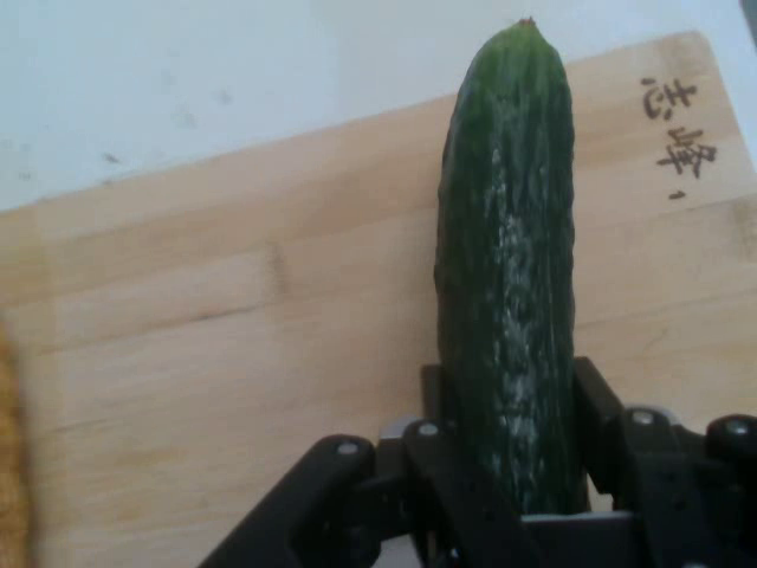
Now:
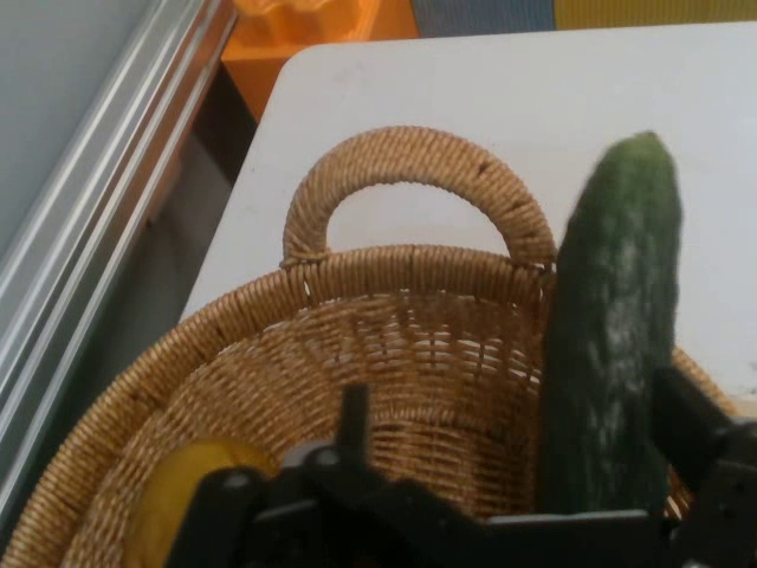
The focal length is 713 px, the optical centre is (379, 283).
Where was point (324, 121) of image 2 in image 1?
out of view
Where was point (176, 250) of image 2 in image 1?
out of view
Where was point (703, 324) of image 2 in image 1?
[34, 138]
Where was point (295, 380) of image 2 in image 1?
out of view
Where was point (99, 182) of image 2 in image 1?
out of view
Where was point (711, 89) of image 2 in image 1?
out of view
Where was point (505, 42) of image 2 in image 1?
out of view
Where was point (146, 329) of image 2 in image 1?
out of view
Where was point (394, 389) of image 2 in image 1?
out of view
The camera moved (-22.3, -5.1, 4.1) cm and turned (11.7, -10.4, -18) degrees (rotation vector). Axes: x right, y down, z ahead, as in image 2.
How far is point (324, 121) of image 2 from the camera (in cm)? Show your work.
In image 1: out of view, so can't triangulate
Estimated depth ≈ 45.1 cm
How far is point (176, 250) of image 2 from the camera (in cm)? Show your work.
In image 1: out of view, so can't triangulate
Estimated depth ≈ 62.9 cm
